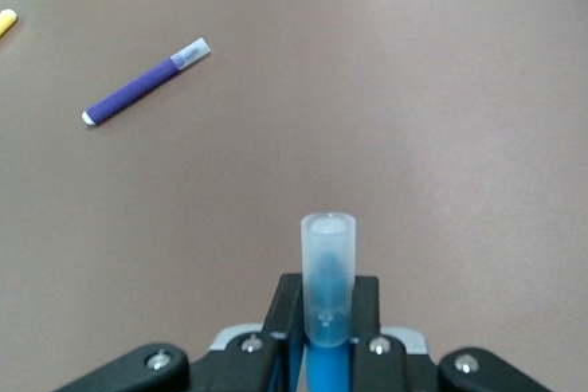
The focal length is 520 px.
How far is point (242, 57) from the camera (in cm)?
48.7
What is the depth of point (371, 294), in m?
0.146
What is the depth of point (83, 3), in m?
0.593
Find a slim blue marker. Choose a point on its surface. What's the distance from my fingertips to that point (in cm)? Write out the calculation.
Where the fingertips would meet: pixel (332, 309), depth ≈ 16.4 cm
Slim blue marker: pixel (180, 61), depth ≈ 49.1 cm
Forward = object depth − fingertip depth = 49.1 − 16.4 = 32.7 cm
Right of the fingertips ≈ -16.6 cm
Down from the fingertips ≈ -11.6 cm
Straight-line distance = √(forward² + right² + down²) = √(32.7² + (-16.6)² + (-11.6)²) = 38.5 cm
